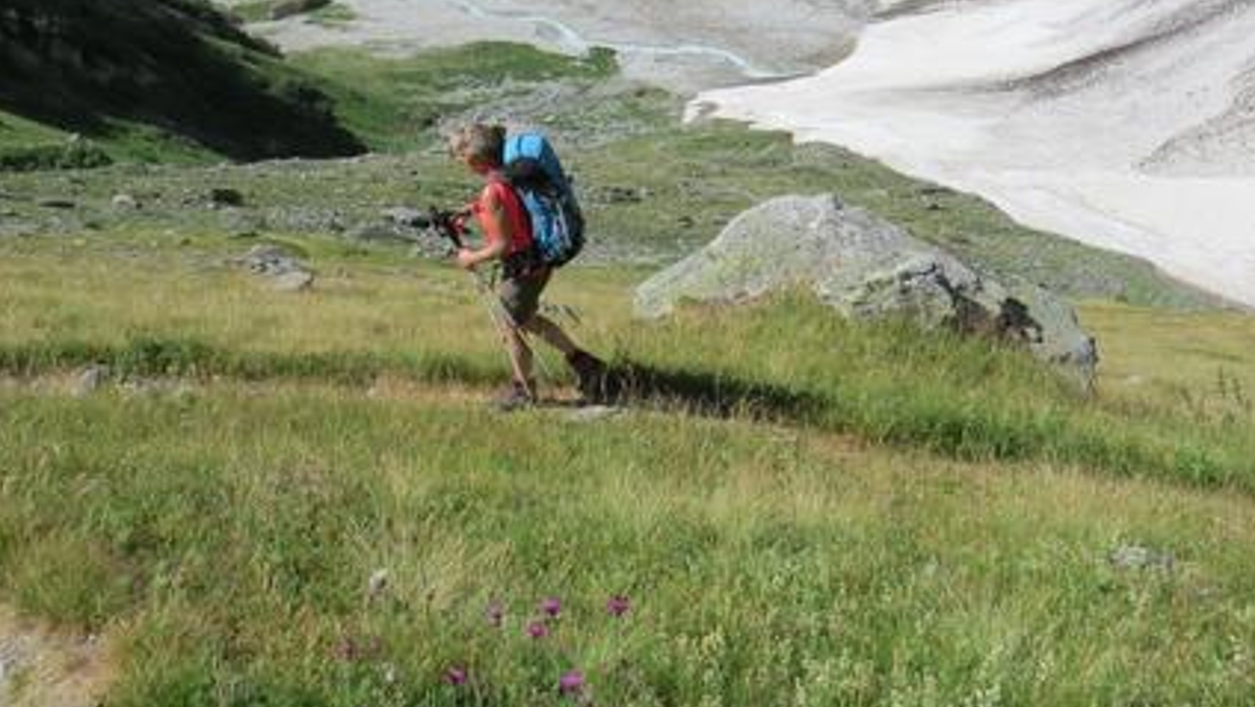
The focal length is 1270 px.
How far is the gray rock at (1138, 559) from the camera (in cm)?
771.9
